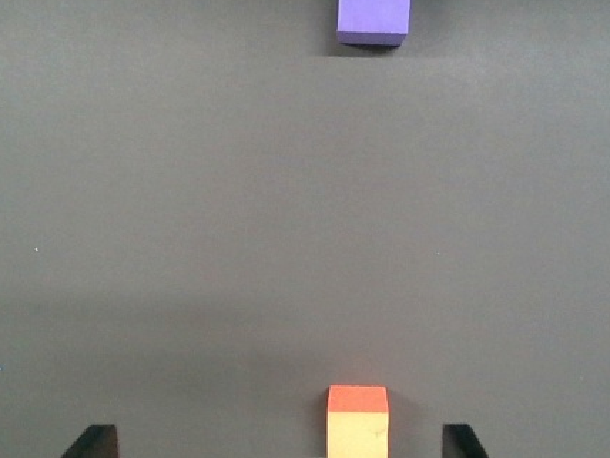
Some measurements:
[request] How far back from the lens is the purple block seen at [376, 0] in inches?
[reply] about 18.8 in
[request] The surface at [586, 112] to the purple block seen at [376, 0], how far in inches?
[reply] about 9.1 in
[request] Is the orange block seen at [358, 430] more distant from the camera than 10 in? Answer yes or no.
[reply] yes
